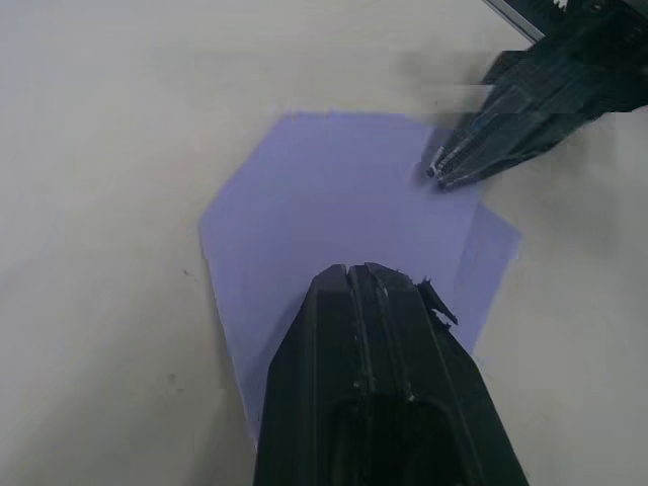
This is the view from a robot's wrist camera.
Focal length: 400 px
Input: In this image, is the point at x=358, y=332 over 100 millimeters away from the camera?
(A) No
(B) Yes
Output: A
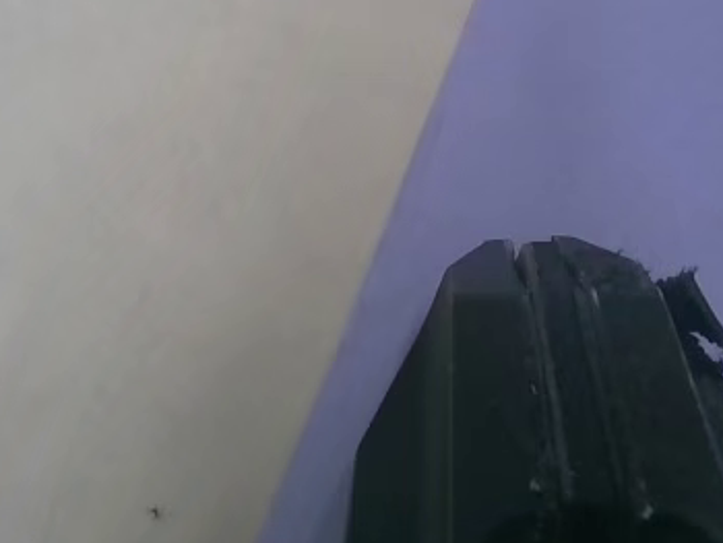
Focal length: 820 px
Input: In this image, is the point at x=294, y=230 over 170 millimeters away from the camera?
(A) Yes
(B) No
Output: B
